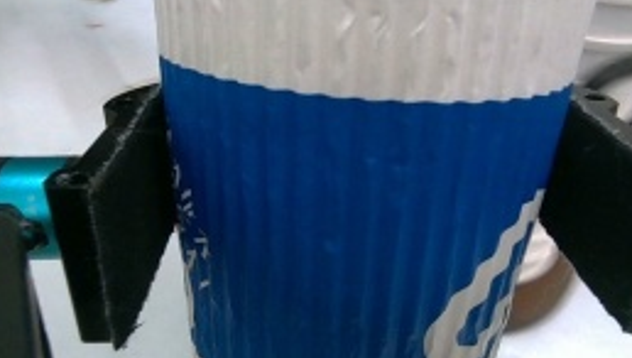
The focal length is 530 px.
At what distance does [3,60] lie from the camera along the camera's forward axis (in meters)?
0.346

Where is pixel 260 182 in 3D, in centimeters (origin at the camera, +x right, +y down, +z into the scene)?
(-0.7, 0.0, 6.8)

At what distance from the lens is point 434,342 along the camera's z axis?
3.15 inches

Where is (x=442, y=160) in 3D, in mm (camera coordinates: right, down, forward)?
(15, -2, 65)

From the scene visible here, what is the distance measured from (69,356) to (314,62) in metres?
0.188

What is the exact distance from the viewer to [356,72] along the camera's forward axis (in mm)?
60

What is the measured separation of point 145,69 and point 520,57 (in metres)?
0.324

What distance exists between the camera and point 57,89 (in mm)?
327

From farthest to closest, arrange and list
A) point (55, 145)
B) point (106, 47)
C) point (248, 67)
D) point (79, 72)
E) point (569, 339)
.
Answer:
point (106, 47) → point (79, 72) → point (55, 145) → point (569, 339) → point (248, 67)

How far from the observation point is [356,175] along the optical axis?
0.214 ft

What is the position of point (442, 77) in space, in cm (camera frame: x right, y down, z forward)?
(1.5, -1.2, 6.1)

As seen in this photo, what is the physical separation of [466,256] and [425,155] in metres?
0.018

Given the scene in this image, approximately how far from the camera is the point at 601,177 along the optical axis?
82 millimetres

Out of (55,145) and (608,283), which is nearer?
(608,283)

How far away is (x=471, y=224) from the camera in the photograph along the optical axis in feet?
0.236

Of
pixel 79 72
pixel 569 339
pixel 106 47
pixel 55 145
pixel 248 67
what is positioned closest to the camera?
pixel 248 67

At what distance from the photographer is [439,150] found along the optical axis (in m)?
0.065

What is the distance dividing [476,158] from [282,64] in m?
0.027

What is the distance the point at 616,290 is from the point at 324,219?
0.047m

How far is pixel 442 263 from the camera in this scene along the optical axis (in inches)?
2.87

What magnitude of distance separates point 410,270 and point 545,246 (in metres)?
0.173
